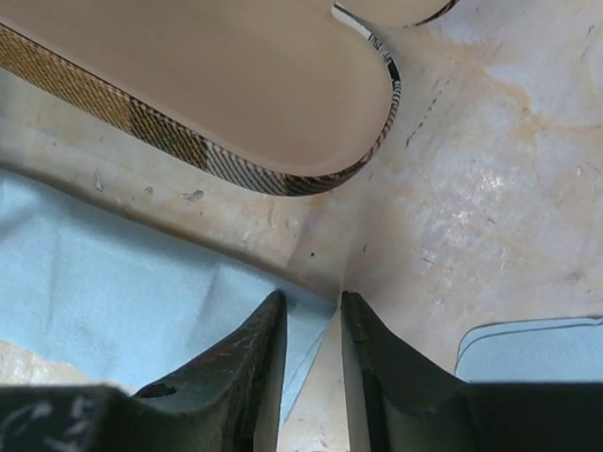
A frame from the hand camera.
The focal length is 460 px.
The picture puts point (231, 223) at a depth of 148 millimetres.
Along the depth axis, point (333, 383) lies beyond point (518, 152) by 30 millimetres.
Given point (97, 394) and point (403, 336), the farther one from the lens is point (403, 336).
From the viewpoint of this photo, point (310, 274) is 150 millimetres away.
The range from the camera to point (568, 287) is 139 millimetres.
